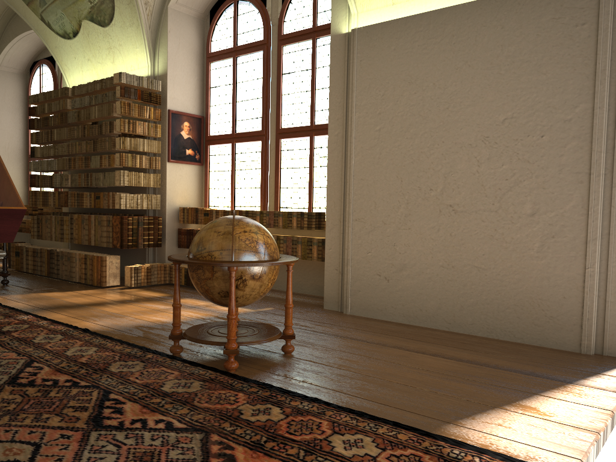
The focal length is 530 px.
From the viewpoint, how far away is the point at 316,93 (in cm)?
905

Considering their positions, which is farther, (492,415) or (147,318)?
(147,318)

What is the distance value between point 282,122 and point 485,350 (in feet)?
18.3

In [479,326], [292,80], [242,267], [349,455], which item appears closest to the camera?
[349,455]

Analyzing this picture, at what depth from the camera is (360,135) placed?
290 inches

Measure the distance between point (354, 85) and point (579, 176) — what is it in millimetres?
3187

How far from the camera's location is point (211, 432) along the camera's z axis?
3.39 m

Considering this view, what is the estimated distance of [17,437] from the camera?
10.7 ft

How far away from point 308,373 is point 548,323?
290 cm

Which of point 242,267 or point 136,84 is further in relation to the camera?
point 136,84

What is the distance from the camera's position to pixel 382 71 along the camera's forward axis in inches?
280

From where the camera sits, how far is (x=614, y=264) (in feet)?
18.3

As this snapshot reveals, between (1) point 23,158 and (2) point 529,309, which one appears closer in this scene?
(2) point 529,309

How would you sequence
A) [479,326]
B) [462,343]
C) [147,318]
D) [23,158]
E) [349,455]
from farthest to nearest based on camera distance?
[23,158], [147,318], [479,326], [462,343], [349,455]

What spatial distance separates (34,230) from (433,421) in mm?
10644

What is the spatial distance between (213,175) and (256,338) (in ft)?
20.6

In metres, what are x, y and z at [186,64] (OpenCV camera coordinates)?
(-2.38, -3.48, 10.47)

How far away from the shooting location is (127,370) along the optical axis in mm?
4642

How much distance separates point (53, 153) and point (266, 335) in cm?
814

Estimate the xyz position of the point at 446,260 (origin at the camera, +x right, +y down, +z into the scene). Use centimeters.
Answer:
(172, 23, 664)

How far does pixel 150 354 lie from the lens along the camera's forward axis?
16.9 ft

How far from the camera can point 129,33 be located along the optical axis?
1030 cm

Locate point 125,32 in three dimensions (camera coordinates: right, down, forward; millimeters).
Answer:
(-3545, -4055, 10355)
